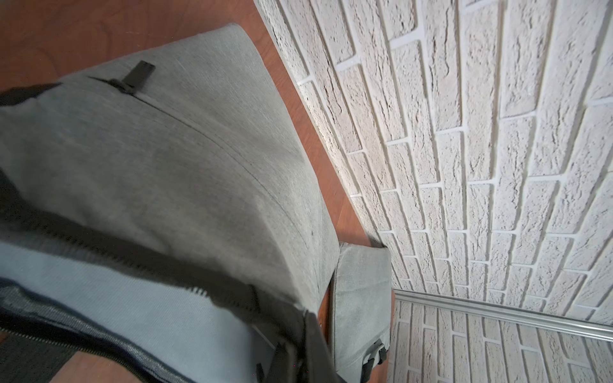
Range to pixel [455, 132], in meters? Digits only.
0.402

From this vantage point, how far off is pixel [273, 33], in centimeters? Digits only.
37.2

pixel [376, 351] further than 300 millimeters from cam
yes

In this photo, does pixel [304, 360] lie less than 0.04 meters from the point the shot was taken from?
no

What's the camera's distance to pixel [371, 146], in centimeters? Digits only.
48.3

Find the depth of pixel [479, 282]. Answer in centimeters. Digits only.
70.5

